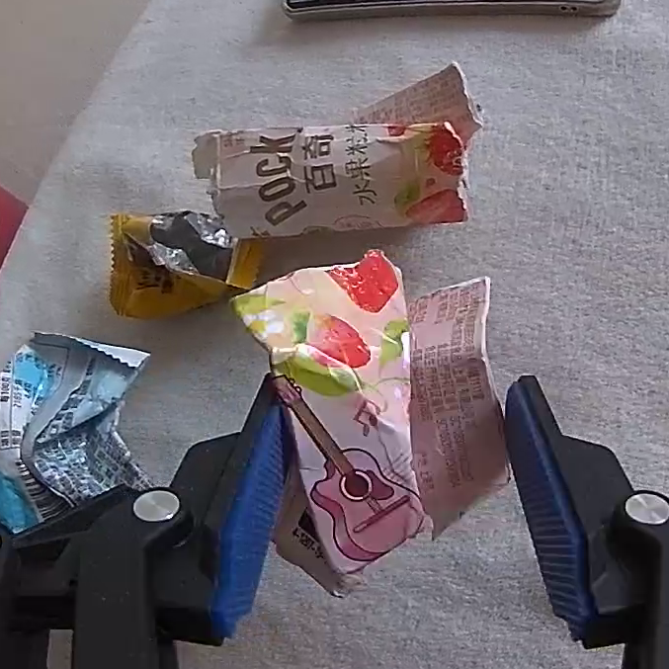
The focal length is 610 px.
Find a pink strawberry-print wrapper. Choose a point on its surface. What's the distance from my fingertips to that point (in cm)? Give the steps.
Where the fingertips would meet: at (401, 412), depth ≈ 12.9 cm
Pink strawberry-print wrapper: at (336, 334), depth ≈ 11.7 cm
Ahead = object depth − fingertip depth = 11.7 − 12.9 = -1.2 cm
Right of the fingertips ≈ -1.3 cm
Down from the fingertips ≈ -1.9 cm
Total distance = √(ahead² + right² + down²) = √((-1.2)² + (-1.3)² + (-1.9)²) = 2.6 cm
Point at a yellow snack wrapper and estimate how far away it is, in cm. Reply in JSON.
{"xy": [172, 262], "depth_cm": 20.8}
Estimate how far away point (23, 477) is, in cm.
15.2
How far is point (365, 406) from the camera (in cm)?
11.0
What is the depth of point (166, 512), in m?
0.074
